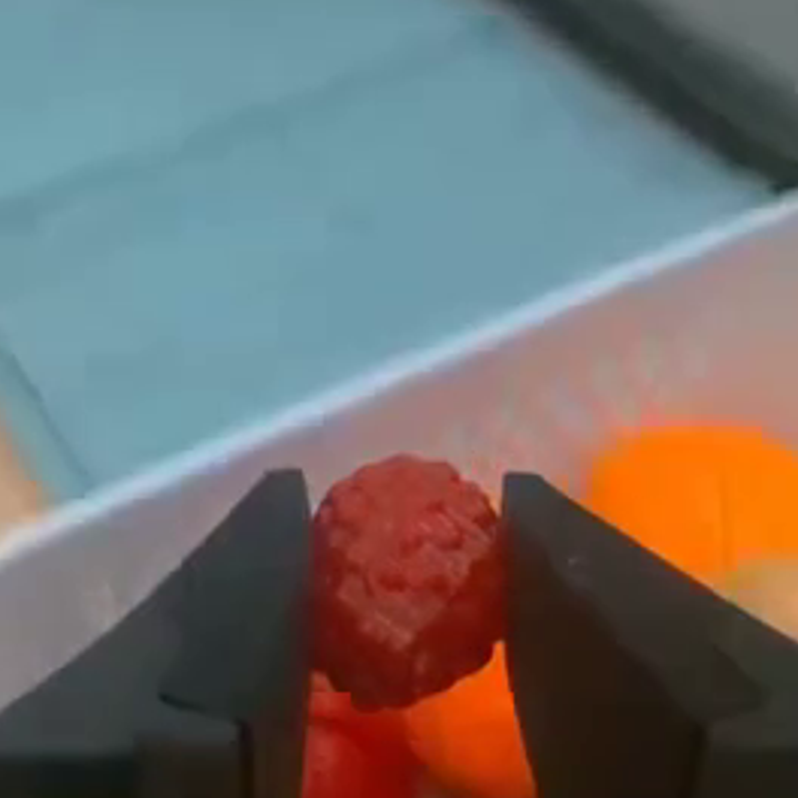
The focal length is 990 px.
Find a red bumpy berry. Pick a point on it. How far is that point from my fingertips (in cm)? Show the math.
Where the fingertips would meet: pixel (417, 527), depth ≈ 10.9 cm
Red bumpy berry: pixel (409, 572), depth ≈ 9.5 cm
Forward = object depth − fingertip depth = 9.5 − 10.9 = -1.4 cm
Right of the fingertips ≈ -0.2 cm
Down from the fingertips ≈ 0.2 cm
Straight-line distance = √(forward² + right² + down²) = √((-1.4)² + (-0.2)² + 0.2²) = 1.4 cm
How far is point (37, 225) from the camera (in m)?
0.291
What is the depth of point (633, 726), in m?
0.068
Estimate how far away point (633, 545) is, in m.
0.082
